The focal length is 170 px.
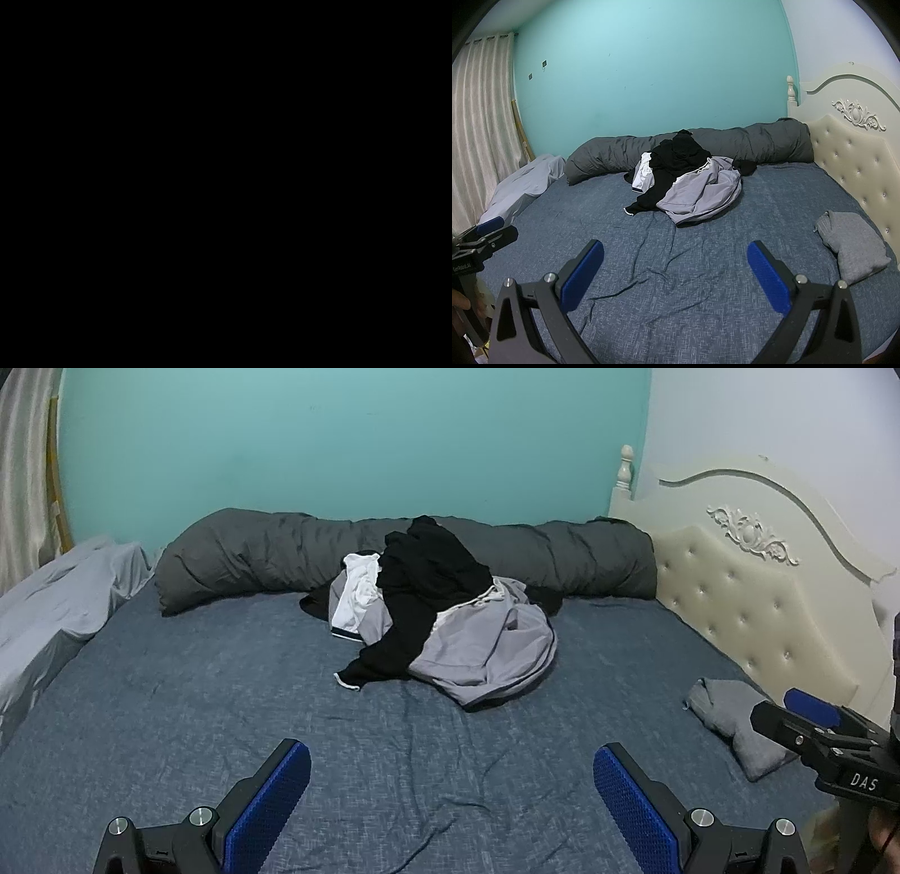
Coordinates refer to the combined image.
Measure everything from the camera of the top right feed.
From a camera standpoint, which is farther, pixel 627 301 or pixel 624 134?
pixel 624 134

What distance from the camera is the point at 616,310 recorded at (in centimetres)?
38.0

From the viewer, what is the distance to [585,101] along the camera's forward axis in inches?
48.88

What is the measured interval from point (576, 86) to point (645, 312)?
1.726 m

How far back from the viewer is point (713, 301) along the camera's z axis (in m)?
0.383

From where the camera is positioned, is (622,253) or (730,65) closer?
(622,253)

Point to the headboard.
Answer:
(858, 157)

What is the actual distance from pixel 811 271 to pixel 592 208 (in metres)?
0.971

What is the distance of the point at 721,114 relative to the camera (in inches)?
47.03

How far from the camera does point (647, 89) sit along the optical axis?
1.167 metres

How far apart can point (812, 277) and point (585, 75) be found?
6.277 feet

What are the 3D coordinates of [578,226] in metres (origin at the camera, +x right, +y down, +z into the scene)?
(-0.461, 0.164, 0.712)

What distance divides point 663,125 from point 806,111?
43.21 inches

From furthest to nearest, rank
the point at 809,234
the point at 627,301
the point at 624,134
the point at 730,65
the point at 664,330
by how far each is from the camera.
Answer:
the point at 624,134 → the point at 730,65 → the point at 809,234 → the point at 627,301 → the point at 664,330

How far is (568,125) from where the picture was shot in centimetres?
136.6

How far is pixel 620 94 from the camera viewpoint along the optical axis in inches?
47.41

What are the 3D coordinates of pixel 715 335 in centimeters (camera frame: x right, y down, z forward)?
(9.1, 33.7, 29.0)

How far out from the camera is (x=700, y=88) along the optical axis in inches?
44.05
